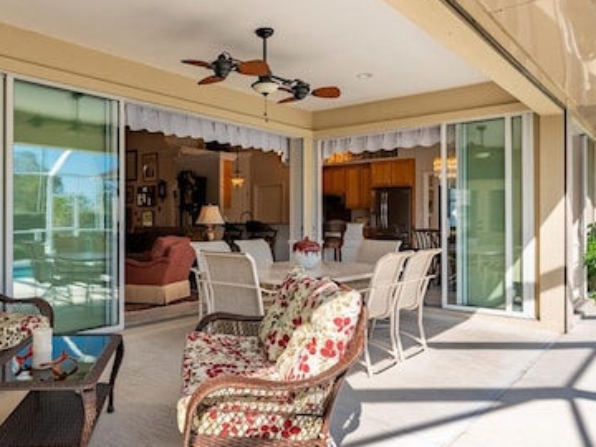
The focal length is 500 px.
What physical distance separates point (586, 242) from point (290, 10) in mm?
5402

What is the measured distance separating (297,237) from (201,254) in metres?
3.56

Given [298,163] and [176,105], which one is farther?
[298,163]

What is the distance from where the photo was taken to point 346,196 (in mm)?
10745

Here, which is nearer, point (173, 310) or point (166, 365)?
point (166, 365)

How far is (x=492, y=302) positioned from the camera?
19.5 ft

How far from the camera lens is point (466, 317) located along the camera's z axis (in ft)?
19.4

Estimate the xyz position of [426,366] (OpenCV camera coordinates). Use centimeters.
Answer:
(92, 107, 402)

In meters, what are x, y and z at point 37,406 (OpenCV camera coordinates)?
(-1.31, 0.92, 2.34)

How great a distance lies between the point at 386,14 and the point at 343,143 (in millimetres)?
3414

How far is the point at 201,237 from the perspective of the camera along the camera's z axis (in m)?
9.59

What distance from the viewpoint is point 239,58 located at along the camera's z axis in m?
4.71

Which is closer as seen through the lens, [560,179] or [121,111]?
[121,111]

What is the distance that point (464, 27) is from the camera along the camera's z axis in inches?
119

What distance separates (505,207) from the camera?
19.2ft

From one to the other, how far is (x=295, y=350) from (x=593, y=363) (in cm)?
321

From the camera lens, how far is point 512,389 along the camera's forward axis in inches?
142

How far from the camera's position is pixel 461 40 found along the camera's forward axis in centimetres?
324

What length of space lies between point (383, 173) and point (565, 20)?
23.0ft

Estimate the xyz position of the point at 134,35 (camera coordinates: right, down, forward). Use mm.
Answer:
(-1356, -1562, 3938)

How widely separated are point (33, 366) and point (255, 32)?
298cm

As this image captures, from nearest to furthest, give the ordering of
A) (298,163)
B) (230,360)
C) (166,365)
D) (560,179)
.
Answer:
(230,360), (166,365), (560,179), (298,163)

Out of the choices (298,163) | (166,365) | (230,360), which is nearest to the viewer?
(230,360)
